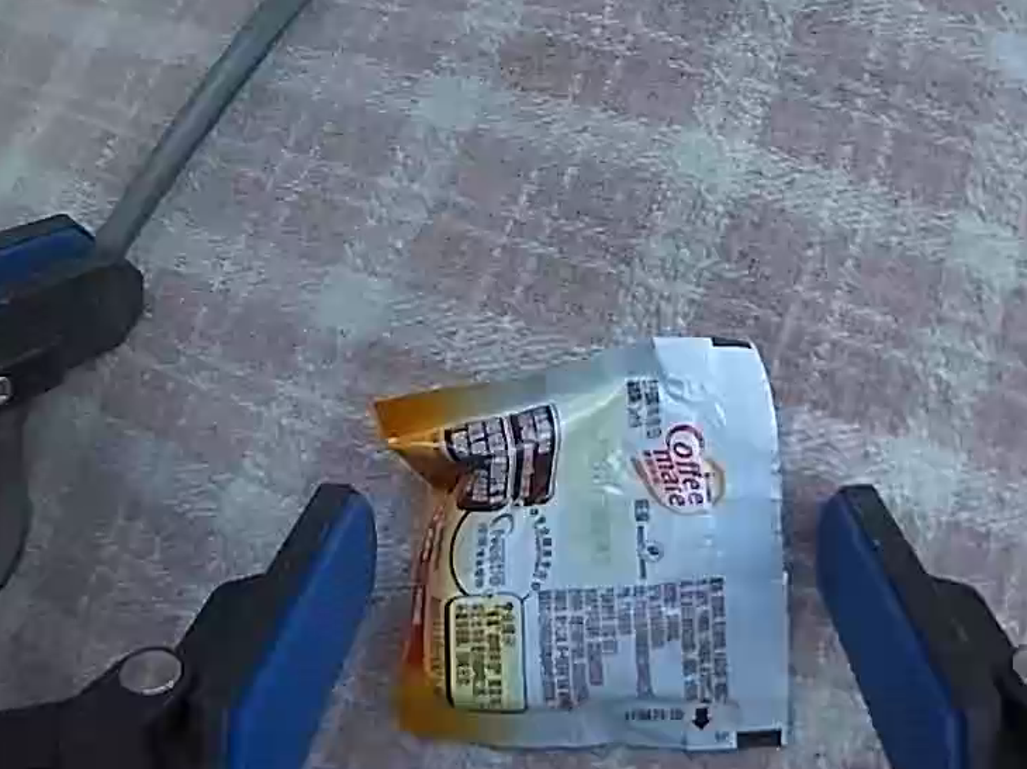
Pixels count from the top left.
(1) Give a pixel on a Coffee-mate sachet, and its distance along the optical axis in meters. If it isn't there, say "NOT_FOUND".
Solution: (607, 547), 0.12 m
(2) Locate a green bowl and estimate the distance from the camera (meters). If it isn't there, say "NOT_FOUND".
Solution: NOT_FOUND
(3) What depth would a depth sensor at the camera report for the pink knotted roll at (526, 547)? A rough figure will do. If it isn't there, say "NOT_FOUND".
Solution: NOT_FOUND
